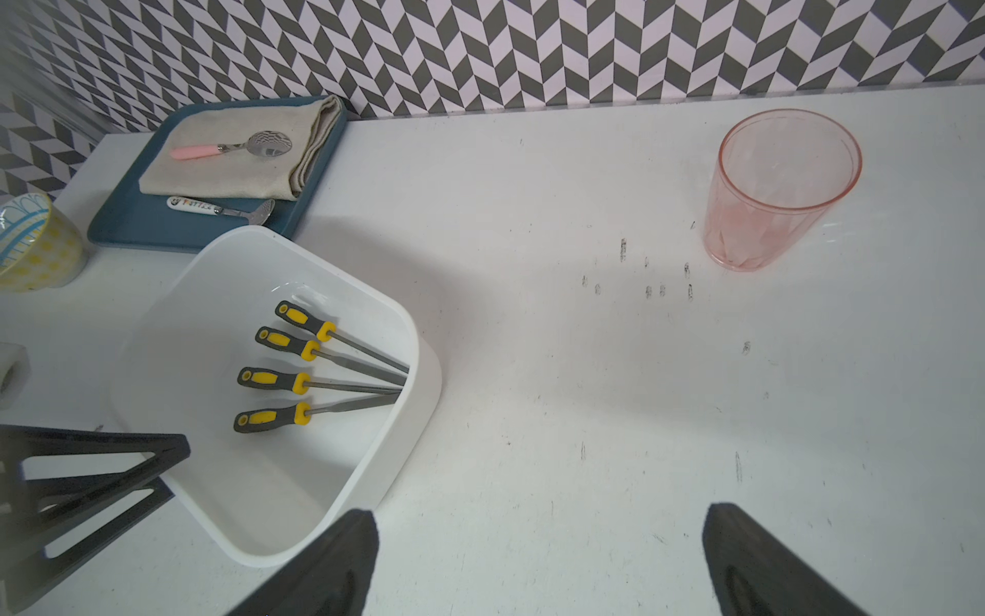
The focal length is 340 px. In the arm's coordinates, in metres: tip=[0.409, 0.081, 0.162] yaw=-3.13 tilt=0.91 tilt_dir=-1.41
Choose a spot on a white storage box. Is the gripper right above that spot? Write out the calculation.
White storage box: at (264, 486)
Where the gripper would land: (559, 500)
Gap right in the picture ≈ -0.231 m
Gap up in the picture ≈ 0.005 m
Picture right, in the arm's axes = (cos(yaw), sin(yaw)) = (cos(-3.13), sin(-3.13)) = (-1.000, -0.012)
Picture up, in the arm's axes = (-sin(yaw), cos(yaw)) = (0.012, -1.000)
Move = gap right × picture right + gap up × picture up = -0.231 × (-1.000, -0.012) + 0.005 × (0.012, -1.000) = (0.231, -0.002) m
Target = tip + move = (0.409, 0.081) + (0.231, -0.002) = (0.640, 0.079) m
Length of the move = √(0.231² + (-0.002)²) = 0.231 m
Lined up (within 0.02 m)? 0.231 ≥ 0.02, so no
